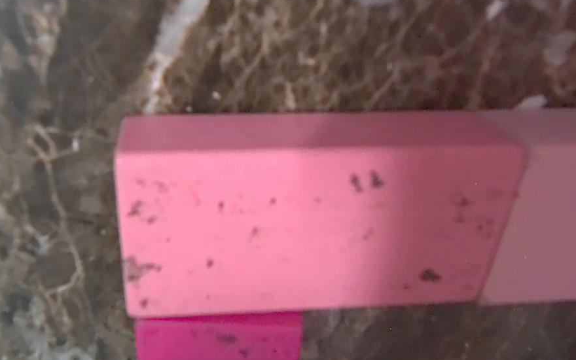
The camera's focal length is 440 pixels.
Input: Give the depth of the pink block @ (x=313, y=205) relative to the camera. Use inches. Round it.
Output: 3
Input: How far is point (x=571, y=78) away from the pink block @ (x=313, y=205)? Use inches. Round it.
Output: 2
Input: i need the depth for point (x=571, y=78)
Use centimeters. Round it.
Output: 9
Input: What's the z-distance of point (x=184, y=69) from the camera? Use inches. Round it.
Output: 3
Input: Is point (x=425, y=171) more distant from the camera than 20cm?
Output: No
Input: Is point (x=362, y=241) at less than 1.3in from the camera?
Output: No
